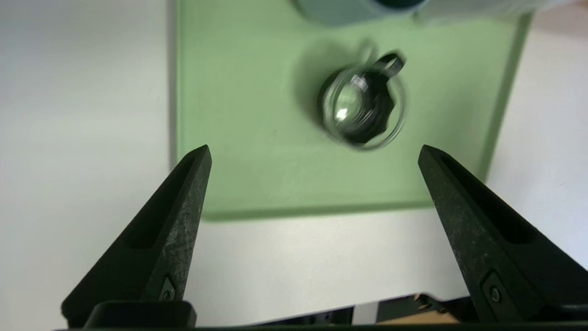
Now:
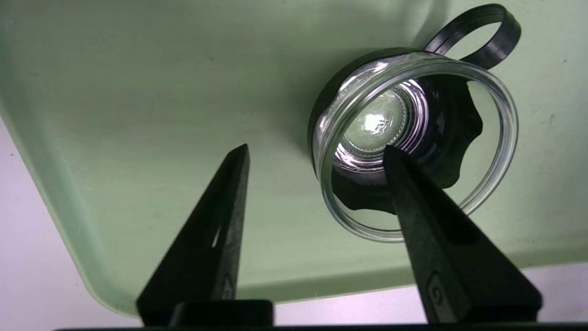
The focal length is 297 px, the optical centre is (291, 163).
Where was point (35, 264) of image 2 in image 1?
[139, 179]
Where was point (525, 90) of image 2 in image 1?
[415, 99]
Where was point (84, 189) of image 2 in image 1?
[190, 127]
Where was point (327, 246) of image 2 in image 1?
[318, 183]
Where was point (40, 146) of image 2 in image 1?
[173, 98]
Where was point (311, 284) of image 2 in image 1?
[307, 210]
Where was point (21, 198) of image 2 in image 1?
[150, 130]
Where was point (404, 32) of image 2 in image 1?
[360, 63]
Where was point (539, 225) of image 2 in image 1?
hidden
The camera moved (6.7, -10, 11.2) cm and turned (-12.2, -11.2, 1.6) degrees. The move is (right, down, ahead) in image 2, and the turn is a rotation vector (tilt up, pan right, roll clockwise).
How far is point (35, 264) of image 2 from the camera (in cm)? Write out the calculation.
In image 1: (139, 179)
Lens distortion: small
Without the rotation = (139, 179) rotated by (12.2, 11.2, -1.6) degrees = (205, 120)
Parallax in x = 205 − 35 = 170 px
Pixels from centre = 205 − 291 = -86 px
Depth = (focal length × move right − pixels from centre × move ahead) / parallax = (297 × 6.7 − (-86) × 11.2) / 170 = (1989.9 − (-963.2)) / 170 = 2953.1 / 170 = 17.4 cm
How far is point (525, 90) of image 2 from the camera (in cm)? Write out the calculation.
In image 1: (415, 99)
Lens distortion: small
Without the rotation = (415, 99) rotated by (12.2, 11.2, -1.6) degrees = (501, 11)
Parallax in y = 11 − 90 = -79 px
Pixels from centre = 11 − 163 = -152 px
Depth = (focal length × move down − pixels from centre × move ahead) / parallax = (297 × (-10) − (-152) × 11.2) / (-79) = (-2970 − (-1702.4)) / (-79) = -1267.6 / (-79) = 16.0 cm
